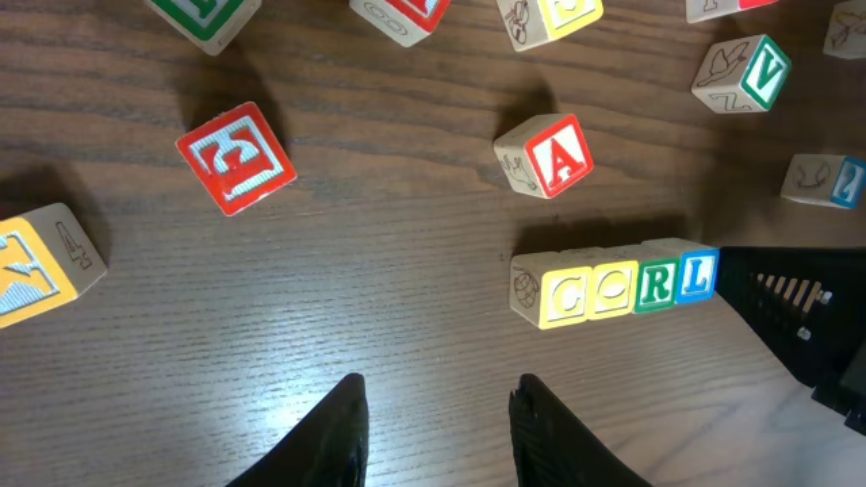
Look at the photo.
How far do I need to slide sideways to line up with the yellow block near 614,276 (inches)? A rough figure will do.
About 4 in right.
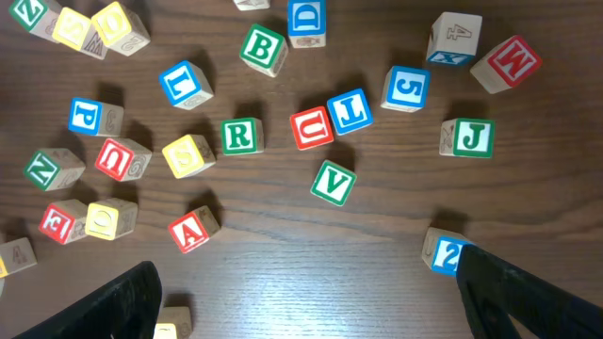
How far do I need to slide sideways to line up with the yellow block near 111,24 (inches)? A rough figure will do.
About 7 in left.
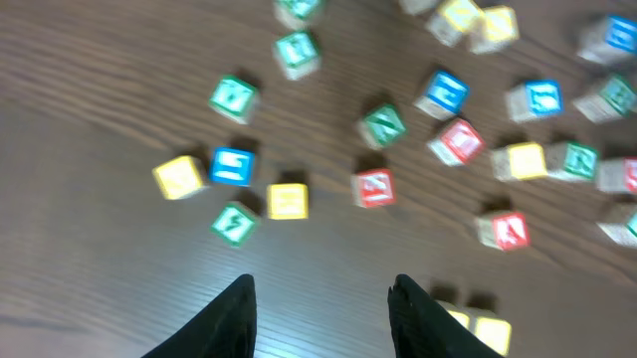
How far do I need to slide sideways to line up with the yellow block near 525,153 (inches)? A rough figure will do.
About 8 in right.
